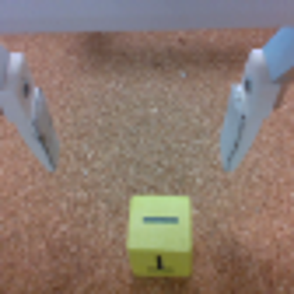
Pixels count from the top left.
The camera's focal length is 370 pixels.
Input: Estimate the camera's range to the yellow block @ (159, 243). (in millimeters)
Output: 196 millimeters from the camera.
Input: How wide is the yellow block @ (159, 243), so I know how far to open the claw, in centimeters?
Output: About 3.4 centimeters.
